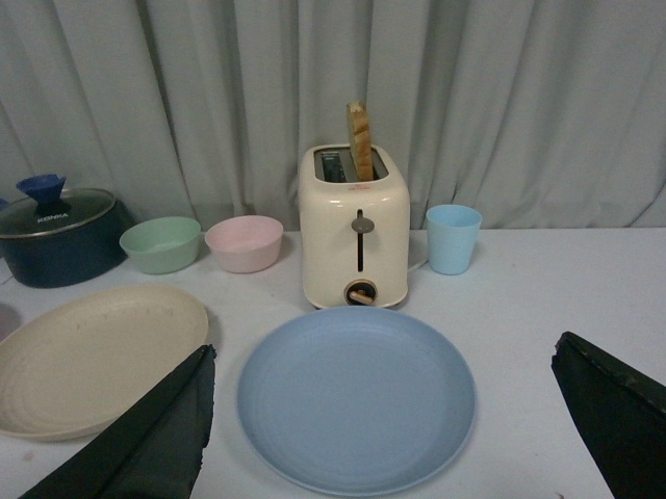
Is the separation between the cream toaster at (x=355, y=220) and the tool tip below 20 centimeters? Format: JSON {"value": false}
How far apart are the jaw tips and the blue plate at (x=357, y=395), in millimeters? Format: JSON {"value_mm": 331}
